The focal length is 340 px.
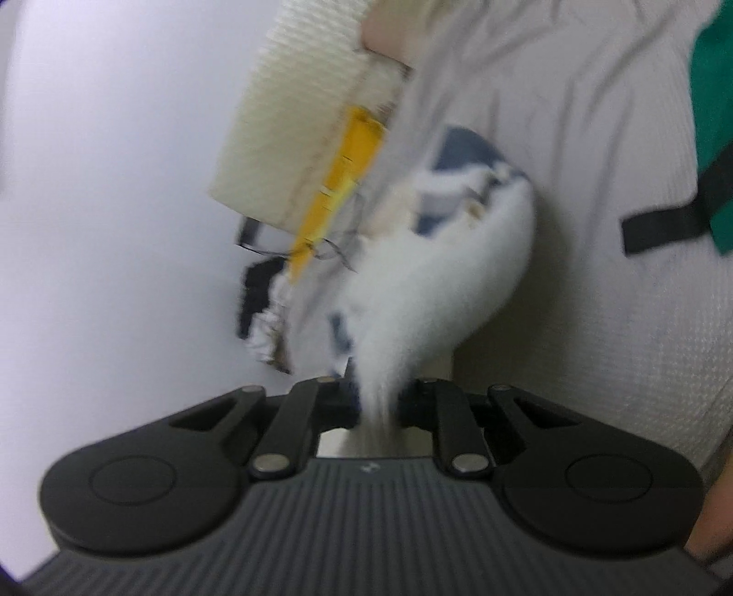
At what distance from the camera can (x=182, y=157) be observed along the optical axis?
3.909ft

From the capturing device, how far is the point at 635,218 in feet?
0.701

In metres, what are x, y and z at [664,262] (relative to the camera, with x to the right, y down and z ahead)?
(0.216, -0.015, 0.181)

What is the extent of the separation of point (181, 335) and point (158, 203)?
2.024 ft

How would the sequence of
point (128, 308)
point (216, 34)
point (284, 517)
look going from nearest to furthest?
1. point (284, 517)
2. point (216, 34)
3. point (128, 308)

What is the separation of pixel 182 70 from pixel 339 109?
0.662 m

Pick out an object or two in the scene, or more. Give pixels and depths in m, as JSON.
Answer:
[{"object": "bedspread", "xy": [595, 229], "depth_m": 0.252}, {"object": "yellow strip", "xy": [339, 188], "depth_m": 1.007}]

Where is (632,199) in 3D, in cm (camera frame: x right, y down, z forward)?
(22.0, -7.0, 21.9)

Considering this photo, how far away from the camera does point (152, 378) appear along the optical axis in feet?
3.943

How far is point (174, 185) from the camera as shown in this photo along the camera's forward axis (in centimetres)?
126.7

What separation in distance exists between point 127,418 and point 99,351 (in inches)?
12.61

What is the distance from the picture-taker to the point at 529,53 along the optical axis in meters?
0.408

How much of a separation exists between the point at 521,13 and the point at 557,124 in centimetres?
33.9

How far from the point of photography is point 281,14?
822 mm

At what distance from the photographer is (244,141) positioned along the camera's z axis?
43.72 inches

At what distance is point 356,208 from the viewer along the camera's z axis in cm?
82.9

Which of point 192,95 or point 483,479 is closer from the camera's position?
point 483,479

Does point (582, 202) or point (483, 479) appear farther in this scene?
point (582, 202)
